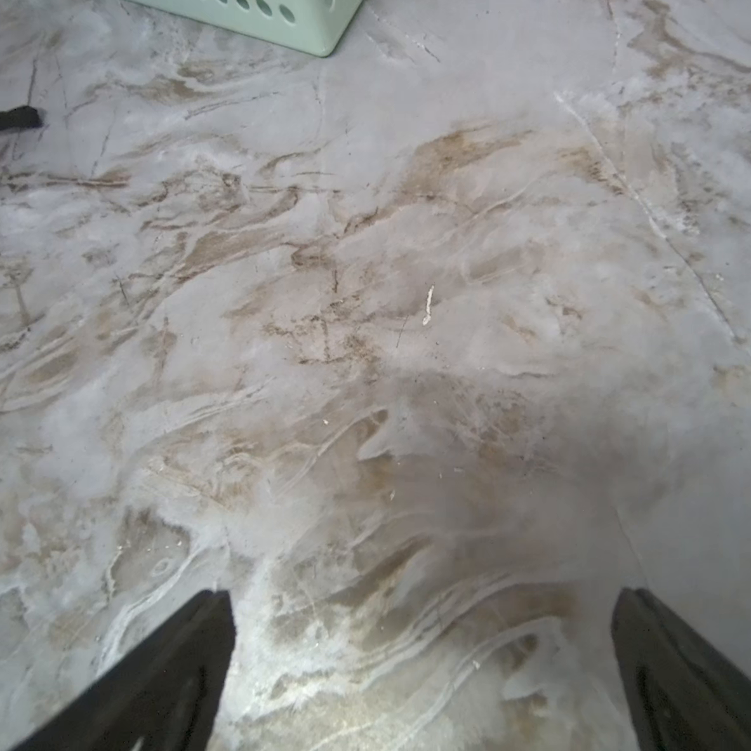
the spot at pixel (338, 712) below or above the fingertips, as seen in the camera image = below
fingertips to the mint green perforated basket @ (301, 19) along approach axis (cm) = 19.8
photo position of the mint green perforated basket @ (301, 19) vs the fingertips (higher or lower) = higher
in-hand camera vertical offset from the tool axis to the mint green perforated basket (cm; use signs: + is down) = -13.8
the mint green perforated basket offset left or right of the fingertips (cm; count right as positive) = -6.4
